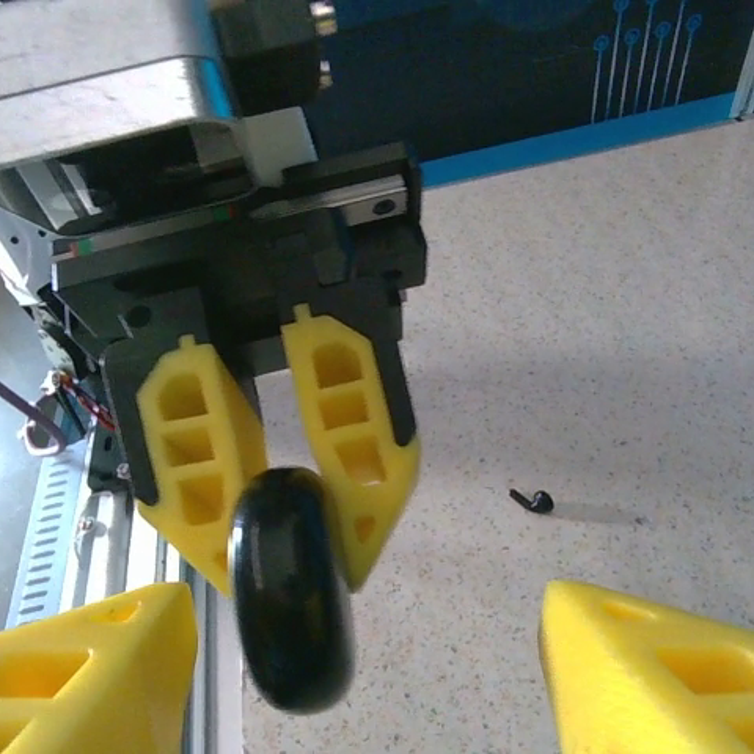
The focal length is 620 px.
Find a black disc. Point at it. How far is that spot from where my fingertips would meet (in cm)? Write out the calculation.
Where the fingertips would meet: pixel (366, 611), depth ≈ 9.3 cm
Black disc: pixel (292, 589), depth ≈ 10.9 cm
Forward = object depth - fingertip depth = 10.9 - 9.3 = 1.6 cm
Right of the fingertips ≈ -1.3 cm
Down from the fingertips ≈ 0.2 cm
Total distance = √(forward² + right² + down²) = √(1.6² + (-1.3)² + 0.2²) = 2.1 cm
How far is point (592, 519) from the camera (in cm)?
42.3
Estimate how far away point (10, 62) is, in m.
0.086
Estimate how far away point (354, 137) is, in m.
0.756
